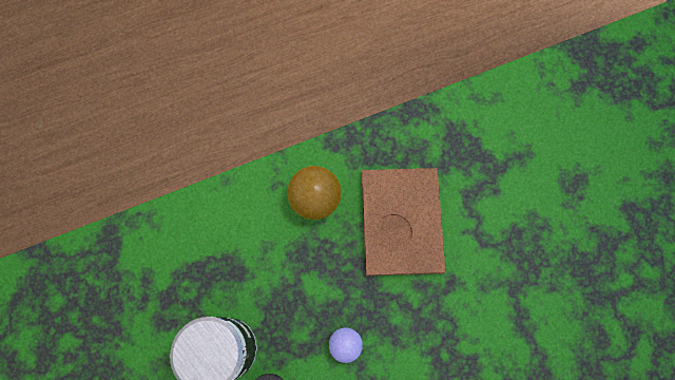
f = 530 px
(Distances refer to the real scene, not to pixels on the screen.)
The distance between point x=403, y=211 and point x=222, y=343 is 27.2 cm.
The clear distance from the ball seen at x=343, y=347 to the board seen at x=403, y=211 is 6.7 cm.
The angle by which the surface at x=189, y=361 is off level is 0 deg.
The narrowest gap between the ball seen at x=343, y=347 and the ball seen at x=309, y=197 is 13.3 cm.
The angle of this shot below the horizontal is 76 deg.
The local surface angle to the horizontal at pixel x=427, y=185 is 0 deg.
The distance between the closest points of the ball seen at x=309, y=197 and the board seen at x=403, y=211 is 3.1 cm.
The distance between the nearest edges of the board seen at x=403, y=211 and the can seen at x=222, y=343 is 15.4 cm.
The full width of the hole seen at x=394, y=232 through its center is 4.6 cm.
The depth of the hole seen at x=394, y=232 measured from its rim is 0.5 cm.
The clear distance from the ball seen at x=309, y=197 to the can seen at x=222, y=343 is 14.4 cm.
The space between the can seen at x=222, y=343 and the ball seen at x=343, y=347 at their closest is 8.7 cm.
